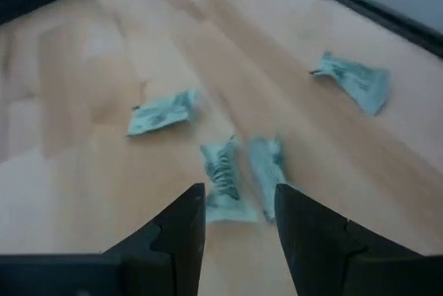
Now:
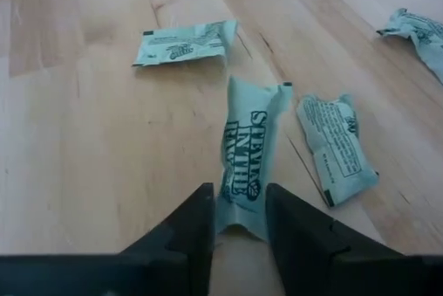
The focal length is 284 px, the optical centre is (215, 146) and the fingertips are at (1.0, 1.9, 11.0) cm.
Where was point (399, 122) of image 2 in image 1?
[324, 143]
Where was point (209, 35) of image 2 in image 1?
[177, 103]
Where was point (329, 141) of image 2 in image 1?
[263, 172]
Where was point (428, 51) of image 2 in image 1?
[346, 84]
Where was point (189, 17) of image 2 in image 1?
[165, 89]
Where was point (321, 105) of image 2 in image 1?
[259, 146]
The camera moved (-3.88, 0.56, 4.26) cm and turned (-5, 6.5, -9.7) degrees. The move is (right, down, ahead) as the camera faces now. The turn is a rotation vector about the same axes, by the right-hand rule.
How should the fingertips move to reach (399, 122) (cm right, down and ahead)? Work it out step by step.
Match in image 1: (324, 143)
Lens distortion: small
Corrected for the turn = (324, 143) rotated by (5, -6.5, 9.7) degrees = (290, 134)
Shift in x = 290 - 399 = -109 px
Pixels from centre = 290 - 215 = 75 px
Depth = (focal length × move right - pixels from centre × move ahead) / shift = (284 × (-3.88) - 75 × 4.26) / (-109) = (-1101.92 - 319.5) / (-109) = -1421.42 / (-109) = 13.0 cm
Right of the camera ≈ 8.6 cm
Down from the camera ≈ -1.1 cm
From the fingertips = (right, down, depth) - fingertips = (8.6, -1.1, 13.0) - (1.0, 1.9, 11.0) = (7.6, -3.0, 2.0) cm
Between the fingers? no
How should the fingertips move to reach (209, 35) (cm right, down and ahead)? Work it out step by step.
Match in image 1: (177, 103)
Lens distortion: small
Corrected for the turn = (177, 103) rotated by (5, -6.5, 9.7) degrees = (153, 67)
Shift in x = 153 - 209 = -56 px
Pixels from centre = 153 - 215 = -62 px
Depth = (focal length × move right - pixels from centre × move ahead) / shift = (284 × (-3.88) - (-62) × 4.26) / (-56) = (-1101.92 - (-264.12)) / (-56) = -837.8 / (-56) = 15.0 cm
Right of the camera = (x - centre x) × depth / focal length = (209 - 215) × 15.0 / 284 = -0.3 cm
Down from the camera = (y - centre y) × depth / focal length = (35 - 146) × 15.0 / 284 = -5.9 cm
From the fingertips = (right, down, depth) - fingertips = (-0.3, -5.9, 15.0) - (1.0, 1.9, 11.0) = (-1.3, -7.8, 4.0) cm
Between the fingers? no
